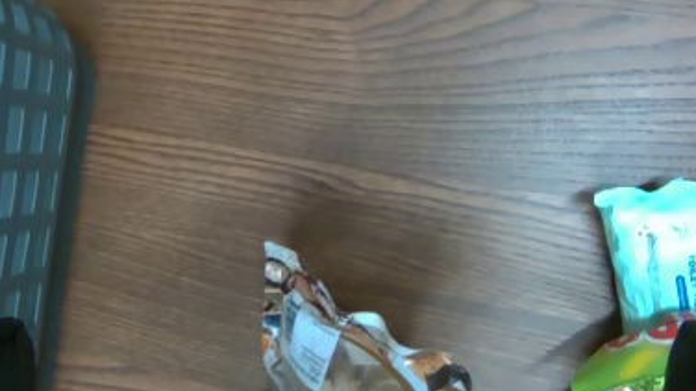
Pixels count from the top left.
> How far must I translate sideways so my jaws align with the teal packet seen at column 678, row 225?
right: 18.3 cm
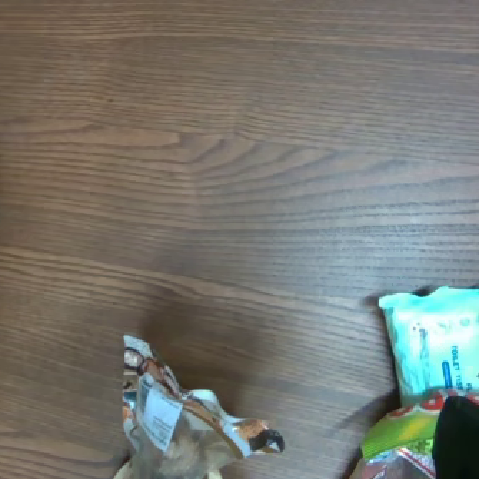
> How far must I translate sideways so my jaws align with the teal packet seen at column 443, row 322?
right: 18.3 cm
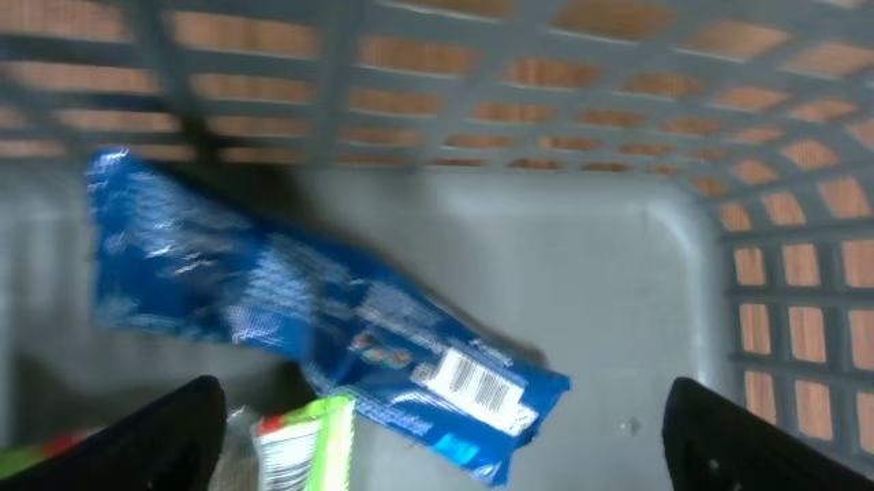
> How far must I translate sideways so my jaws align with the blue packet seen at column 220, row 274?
left: 7.0 cm
